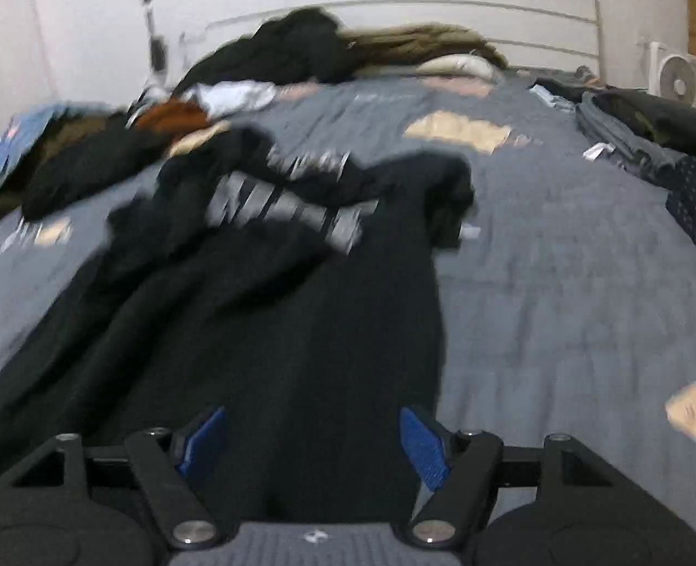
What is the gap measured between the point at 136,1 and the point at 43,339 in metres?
2.03

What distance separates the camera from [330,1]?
1407 mm

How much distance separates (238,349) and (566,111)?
1.02 metres

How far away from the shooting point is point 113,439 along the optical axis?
22.2 cm

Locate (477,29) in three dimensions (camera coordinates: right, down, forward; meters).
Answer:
(0.544, -1.038, 1.370)

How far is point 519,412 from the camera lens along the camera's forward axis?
23.3 centimetres

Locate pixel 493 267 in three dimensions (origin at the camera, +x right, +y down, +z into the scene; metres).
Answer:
(0.135, -0.016, 0.363)

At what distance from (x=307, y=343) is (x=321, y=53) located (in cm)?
120.9

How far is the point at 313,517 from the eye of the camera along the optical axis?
184 mm

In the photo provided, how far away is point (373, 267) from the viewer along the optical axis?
344 mm

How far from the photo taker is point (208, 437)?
96 mm

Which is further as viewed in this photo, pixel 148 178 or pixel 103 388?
pixel 148 178

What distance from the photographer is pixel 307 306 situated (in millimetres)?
315

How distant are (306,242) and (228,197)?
0.15 meters

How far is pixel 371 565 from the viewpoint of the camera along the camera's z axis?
4.8 cm

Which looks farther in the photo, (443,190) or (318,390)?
(443,190)

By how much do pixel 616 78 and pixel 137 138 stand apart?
1.87 metres

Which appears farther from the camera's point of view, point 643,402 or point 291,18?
point 291,18

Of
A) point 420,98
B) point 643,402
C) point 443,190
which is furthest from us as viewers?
point 420,98

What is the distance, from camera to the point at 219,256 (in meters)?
0.38

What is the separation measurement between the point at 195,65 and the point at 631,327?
1.71 metres

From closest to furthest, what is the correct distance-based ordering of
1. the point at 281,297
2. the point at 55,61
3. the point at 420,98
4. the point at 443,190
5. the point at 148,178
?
the point at 281,297 < the point at 443,190 < the point at 148,178 < the point at 420,98 < the point at 55,61

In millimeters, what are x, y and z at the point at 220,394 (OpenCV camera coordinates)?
(-84, 73, 253)
